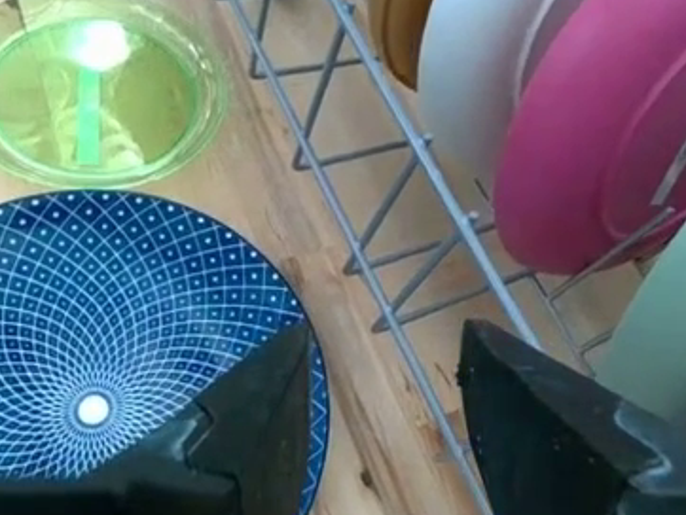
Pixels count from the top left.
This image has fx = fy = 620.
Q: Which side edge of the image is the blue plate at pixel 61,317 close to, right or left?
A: Left.
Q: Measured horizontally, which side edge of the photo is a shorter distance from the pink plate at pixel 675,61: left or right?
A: Right.
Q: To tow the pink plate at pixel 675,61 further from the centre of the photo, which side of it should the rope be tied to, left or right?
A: Right.
